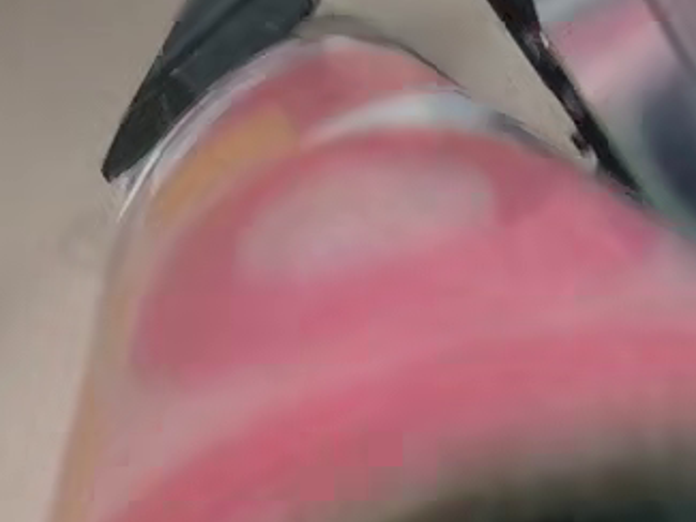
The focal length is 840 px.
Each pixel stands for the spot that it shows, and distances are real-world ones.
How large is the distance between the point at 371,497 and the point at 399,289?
1.9cm

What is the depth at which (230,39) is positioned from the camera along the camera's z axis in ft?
0.42

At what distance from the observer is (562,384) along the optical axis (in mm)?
48

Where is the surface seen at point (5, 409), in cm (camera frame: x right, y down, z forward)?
(-7.3, 3.1, 17.1)

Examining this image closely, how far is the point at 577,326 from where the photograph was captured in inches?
2.07

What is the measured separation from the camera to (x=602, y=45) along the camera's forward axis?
0.285 ft

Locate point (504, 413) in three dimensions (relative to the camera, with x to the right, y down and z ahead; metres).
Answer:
(0.009, 0.009, 0.048)

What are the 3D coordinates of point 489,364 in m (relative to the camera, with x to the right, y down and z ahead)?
(0.009, 0.006, 0.051)

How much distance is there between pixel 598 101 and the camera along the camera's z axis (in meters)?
0.09

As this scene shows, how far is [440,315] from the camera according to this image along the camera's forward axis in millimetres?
56

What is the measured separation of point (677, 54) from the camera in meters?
0.08

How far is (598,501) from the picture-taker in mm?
45

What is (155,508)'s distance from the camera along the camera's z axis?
5.2cm
